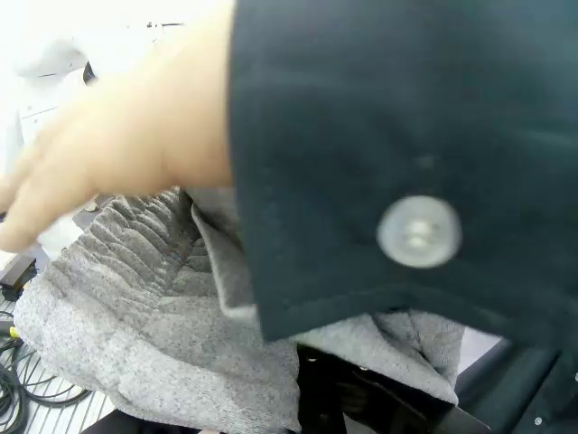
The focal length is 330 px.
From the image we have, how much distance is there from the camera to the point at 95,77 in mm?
476

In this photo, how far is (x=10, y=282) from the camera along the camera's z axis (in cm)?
67.5

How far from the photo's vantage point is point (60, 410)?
478mm

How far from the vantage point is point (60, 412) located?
1.549 ft
